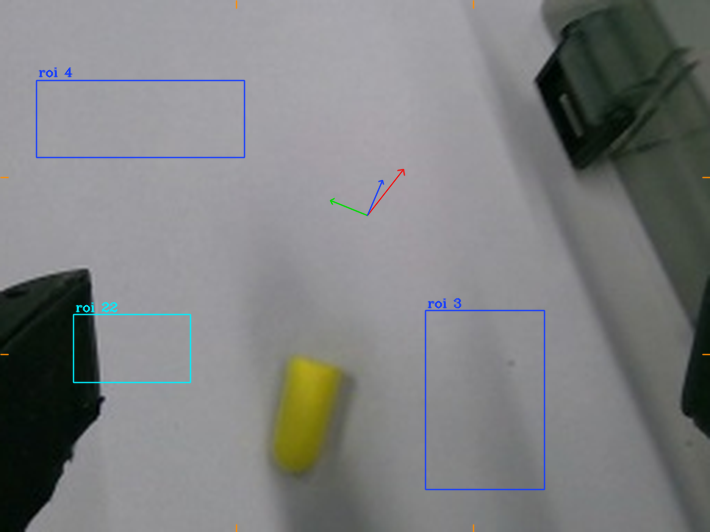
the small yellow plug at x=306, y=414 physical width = 1.2 cm.
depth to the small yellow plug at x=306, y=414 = 13.2 cm.
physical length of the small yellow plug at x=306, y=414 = 2.5 cm.
